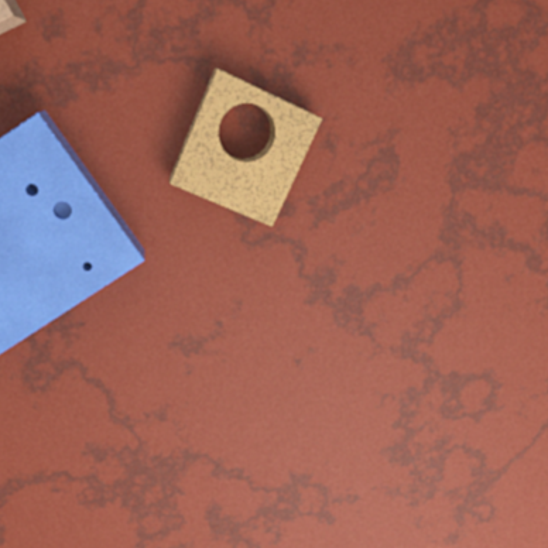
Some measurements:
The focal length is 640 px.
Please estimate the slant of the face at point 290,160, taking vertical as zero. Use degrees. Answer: 90 deg
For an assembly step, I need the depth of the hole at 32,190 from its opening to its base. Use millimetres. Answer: 14 mm
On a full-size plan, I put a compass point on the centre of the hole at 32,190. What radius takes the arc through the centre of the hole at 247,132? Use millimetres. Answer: 151 mm
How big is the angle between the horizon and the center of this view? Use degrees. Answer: 70 deg
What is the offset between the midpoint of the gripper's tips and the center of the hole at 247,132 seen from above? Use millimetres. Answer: 94 mm
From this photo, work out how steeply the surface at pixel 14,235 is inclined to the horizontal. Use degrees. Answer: 0 deg
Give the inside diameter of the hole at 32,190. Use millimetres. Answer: 9 mm
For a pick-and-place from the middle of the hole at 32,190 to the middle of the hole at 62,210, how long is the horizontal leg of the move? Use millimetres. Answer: 24 mm
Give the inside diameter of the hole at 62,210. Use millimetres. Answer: 13 mm
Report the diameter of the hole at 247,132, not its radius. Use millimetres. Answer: 40 mm
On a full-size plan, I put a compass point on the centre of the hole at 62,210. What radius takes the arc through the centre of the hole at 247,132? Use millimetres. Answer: 138 mm
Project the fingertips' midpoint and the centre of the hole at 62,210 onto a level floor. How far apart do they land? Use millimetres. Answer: 75 mm
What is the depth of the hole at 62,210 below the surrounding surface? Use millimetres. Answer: 8 mm
